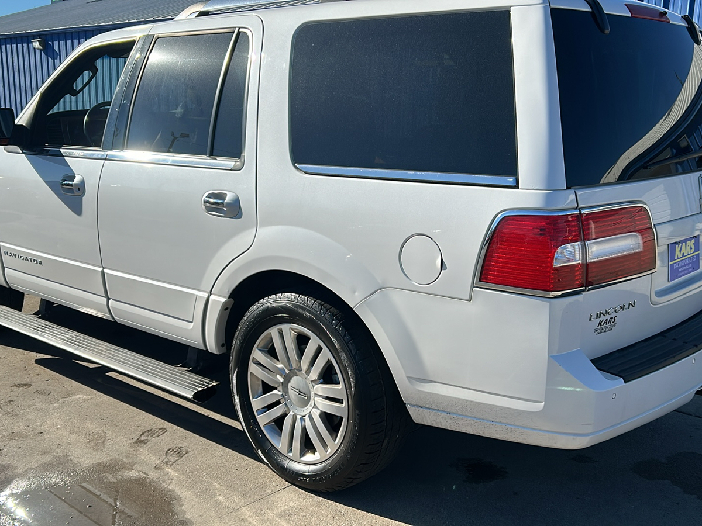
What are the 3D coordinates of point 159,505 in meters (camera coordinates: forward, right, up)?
(3.03, -0.78, -0.99)

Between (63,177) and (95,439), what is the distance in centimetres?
140

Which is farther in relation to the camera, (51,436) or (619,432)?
(51,436)

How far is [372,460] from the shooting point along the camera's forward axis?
9.56 feet

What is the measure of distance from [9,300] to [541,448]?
3.54 m

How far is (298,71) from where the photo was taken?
3.08 metres

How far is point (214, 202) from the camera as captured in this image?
324 centimetres

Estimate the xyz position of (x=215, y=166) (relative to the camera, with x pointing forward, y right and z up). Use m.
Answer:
(3.30, -0.60, 0.43)

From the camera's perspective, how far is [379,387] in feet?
9.26

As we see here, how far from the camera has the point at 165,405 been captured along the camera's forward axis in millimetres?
4077

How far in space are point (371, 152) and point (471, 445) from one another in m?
1.58

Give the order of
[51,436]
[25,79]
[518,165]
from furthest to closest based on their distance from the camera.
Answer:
[25,79] > [51,436] > [518,165]

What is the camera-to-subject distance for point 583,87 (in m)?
2.49

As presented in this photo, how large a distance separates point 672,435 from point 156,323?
262cm

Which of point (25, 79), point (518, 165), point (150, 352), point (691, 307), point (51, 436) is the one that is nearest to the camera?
point (518, 165)

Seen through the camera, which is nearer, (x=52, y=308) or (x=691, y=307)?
(x=691, y=307)

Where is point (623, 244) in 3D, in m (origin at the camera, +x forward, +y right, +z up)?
(2.51, 0.92, 0.06)

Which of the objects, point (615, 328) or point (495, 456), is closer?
point (615, 328)

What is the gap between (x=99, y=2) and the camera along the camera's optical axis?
71.4 feet

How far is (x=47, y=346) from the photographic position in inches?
198

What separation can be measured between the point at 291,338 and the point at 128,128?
4.84ft

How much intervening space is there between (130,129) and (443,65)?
181cm

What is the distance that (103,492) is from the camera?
10.3 ft
